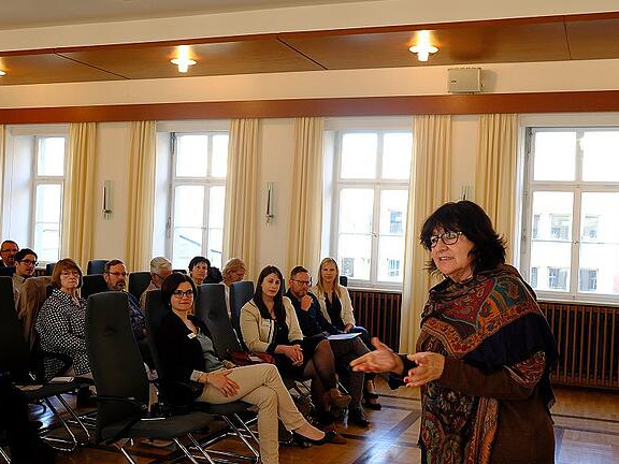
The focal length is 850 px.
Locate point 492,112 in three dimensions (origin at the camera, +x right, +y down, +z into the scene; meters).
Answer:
(1.93, -1.26, 9.03)

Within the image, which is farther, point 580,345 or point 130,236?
point 130,236

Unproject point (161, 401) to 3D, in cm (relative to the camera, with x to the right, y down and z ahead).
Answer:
(-90, 103, 518)

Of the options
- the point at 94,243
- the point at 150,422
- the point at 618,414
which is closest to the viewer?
the point at 150,422

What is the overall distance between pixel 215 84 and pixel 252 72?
1.90 feet

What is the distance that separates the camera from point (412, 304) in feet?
30.7

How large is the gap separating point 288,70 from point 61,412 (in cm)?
474

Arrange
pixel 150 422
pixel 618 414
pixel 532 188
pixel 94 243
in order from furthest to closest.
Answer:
pixel 94 243, pixel 532 188, pixel 618 414, pixel 150 422

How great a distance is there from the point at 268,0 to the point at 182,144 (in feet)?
10.6

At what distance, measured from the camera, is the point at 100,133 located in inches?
431

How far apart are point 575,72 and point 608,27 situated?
4.82 feet

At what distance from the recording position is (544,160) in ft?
30.6

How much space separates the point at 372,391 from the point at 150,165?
433 centimetres

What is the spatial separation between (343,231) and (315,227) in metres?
0.49

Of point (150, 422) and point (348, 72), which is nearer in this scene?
point (150, 422)

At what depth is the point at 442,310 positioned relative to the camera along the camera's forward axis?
270cm

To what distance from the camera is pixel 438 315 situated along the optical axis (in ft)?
8.88

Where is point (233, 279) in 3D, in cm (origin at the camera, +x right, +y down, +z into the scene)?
(-75, 47, 842)

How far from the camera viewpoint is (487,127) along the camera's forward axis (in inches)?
357

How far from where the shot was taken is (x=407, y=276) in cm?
938

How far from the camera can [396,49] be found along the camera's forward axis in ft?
28.0

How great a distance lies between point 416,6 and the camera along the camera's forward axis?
7845 mm

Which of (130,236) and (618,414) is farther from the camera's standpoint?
(130,236)
